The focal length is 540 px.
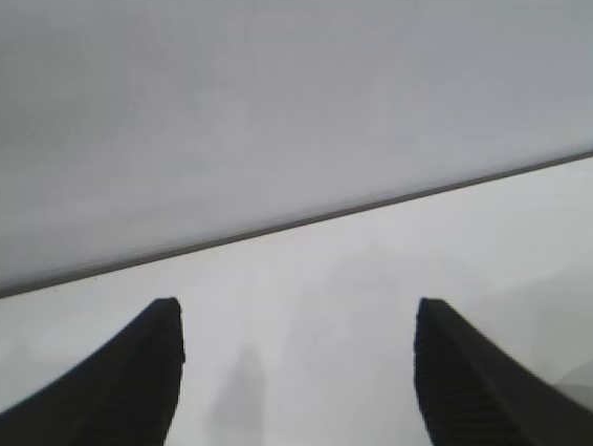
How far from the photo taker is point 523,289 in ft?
1.102

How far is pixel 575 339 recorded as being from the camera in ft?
1.076

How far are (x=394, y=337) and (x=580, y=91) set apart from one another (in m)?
0.194

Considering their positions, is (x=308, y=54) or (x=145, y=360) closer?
(x=145, y=360)

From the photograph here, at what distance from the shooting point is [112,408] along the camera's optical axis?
81 mm

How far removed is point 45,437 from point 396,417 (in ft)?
0.803

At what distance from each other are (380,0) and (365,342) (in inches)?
6.91

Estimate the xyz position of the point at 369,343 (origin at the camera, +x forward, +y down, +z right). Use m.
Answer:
(0.300, 0.066, 0.040)

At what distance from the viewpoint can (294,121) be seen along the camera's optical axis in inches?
10.52

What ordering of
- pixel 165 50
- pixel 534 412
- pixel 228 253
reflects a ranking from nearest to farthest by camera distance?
pixel 534 412 → pixel 165 50 → pixel 228 253

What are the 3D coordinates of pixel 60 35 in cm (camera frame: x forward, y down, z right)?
(18.4, -6.4, -8.0)

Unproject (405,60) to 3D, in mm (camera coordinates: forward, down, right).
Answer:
(257, -77, 52)

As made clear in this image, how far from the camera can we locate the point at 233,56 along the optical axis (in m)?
0.218

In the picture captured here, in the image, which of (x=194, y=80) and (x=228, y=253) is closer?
(x=194, y=80)

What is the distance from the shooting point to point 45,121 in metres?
0.213

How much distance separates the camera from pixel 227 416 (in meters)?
0.269

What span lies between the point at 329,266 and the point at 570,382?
15.5 centimetres

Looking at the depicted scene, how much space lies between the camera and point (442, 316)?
10.9cm

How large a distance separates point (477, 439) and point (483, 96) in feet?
0.836

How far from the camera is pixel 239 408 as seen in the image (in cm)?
27.1

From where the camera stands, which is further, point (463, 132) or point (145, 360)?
point (463, 132)

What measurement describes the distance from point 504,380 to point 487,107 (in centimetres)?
26.2

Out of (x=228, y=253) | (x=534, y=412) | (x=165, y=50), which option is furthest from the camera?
(x=228, y=253)
